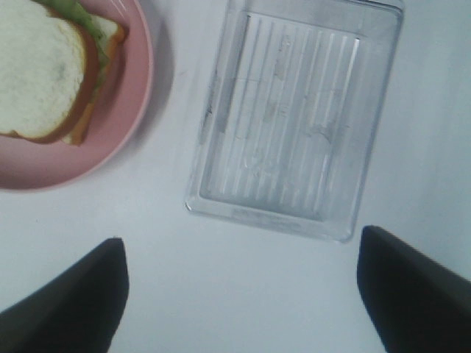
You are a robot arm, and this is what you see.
The sandwich or the plate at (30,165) — which is the hand nearer to? Answer in a sentence. I'd say the sandwich.
